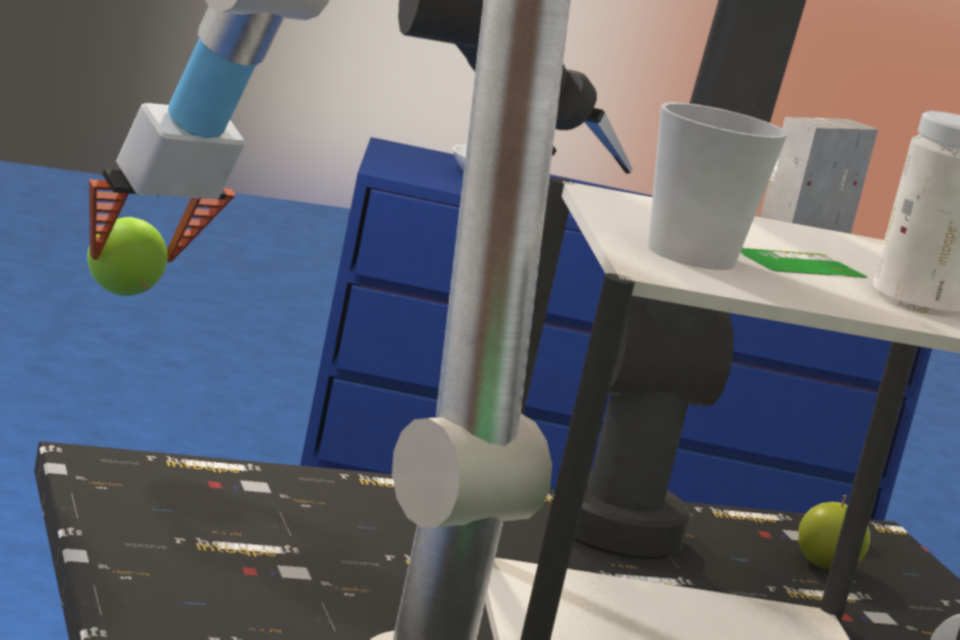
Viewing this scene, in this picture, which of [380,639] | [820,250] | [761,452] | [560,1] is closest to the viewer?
[560,1]

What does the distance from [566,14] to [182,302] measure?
12.387ft

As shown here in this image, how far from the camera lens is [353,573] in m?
1.63

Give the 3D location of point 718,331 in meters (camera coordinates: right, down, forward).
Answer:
(0.199, 0.010, 1.758)

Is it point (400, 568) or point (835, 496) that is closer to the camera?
point (400, 568)

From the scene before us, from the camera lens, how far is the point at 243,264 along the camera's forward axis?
17.916ft

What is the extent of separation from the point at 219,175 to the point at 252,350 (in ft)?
10.23

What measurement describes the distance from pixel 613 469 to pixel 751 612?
177 millimetres

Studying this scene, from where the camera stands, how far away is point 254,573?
158.7 centimetres

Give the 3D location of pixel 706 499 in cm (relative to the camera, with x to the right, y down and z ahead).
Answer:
(35.1, 27.8, 326.5)

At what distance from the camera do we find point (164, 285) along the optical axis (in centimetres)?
513.0

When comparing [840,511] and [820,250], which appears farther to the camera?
[840,511]

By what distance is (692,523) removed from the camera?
6.211ft

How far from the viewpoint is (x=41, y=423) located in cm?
406.5

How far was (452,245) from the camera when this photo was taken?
10.381 ft

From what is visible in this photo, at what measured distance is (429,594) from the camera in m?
1.39

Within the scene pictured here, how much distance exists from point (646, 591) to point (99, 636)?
46.8cm
